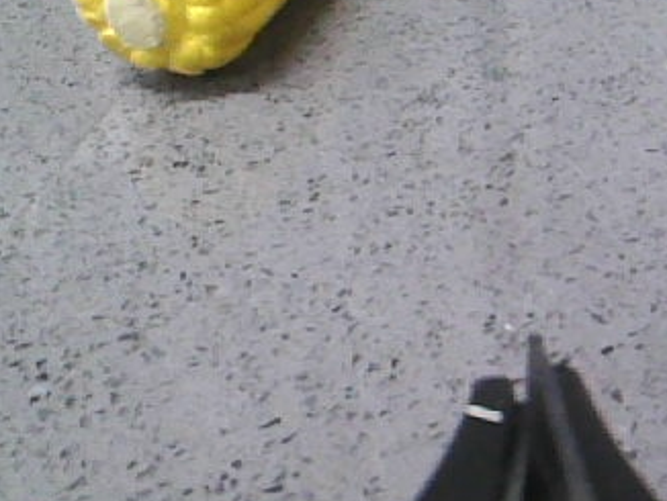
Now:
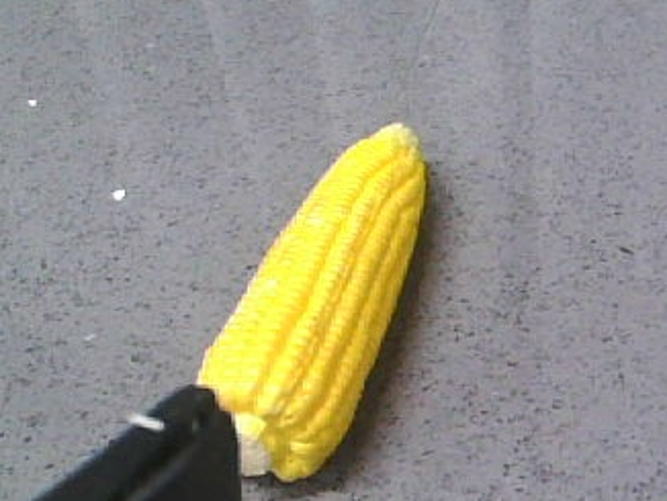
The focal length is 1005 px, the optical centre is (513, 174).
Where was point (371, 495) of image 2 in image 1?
[290, 95]
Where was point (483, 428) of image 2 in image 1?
[427, 44]
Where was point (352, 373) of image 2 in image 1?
out of view
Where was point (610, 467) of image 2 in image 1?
[575, 67]
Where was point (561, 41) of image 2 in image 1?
out of view
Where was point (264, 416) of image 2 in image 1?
out of view
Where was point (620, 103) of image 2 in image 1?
out of view
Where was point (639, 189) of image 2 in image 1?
out of view
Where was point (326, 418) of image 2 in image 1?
out of view
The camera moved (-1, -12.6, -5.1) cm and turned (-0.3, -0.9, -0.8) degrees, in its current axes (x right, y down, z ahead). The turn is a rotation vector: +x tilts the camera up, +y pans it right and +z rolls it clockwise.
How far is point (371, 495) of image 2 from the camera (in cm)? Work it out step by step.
Same point in image 1: (290, 95)
Lens distortion: small
Corrected for the turn = (290, 95) rotated by (0.3, 0.9, 0.8) degrees = (308, 87)
Shift in y = 87 − 495 = -408 px
Pixels from centre = 87 − 174 = -87 px
Depth = (focal length × move down − pixels from centre × move ahead) / shift = (1005 × (-12.6) − (-87) × (-5.1)) / (-408) = (-12663 − 443.7) / (-408) = -13106.7 / (-408) = 32.1 cm
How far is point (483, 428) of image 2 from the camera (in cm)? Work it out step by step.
Same point in image 1: (427, 44)
Lens distortion: small
Corrected for the turn = (427, 44) rotated by (0.3, 0.9, 0.8) degrees = (445, 38)
Shift in y = 38 − 428 = -390 px
Pixels from centre = 38 − 174 = -136 px
Depth = (focal length × move down − pixels from centre × move ahead) / shift = (1005 × (-12.6) − (-136) × (-5.1)) / (-390) = (-12663 − 693.6) / (-390) = -13356.6 / (-390) = 34.2 cm
